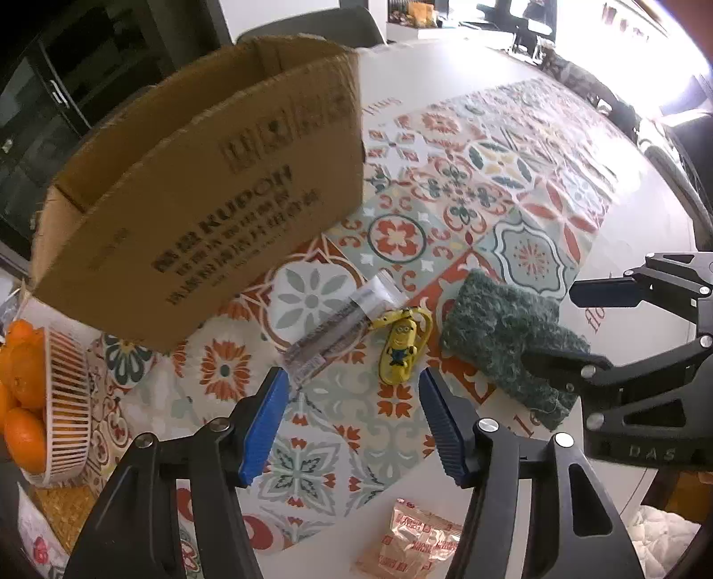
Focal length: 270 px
Measured from the camera, the surface at (141,383) is 7.8 inches away.
As for the yellow minion keychain seen at (401,350) and the open cardboard box seen at (200,196), the farther away is the yellow minion keychain.
The nearer to the camera, of the surface at (574,412) and the surface at (291,122), is the surface at (291,122).
Of the surface at (419,246) and the surface at (497,294), the camera is closer to the surface at (497,294).
In this image, the depth of the surface at (492,375) is roughly 6.7 inches.
